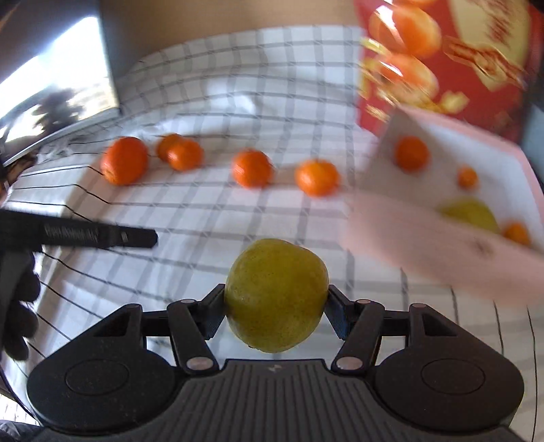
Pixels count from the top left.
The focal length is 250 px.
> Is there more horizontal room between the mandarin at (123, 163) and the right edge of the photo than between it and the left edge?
yes
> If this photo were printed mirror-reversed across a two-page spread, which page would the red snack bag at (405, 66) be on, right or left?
left
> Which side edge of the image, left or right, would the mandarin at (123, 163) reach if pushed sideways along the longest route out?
right
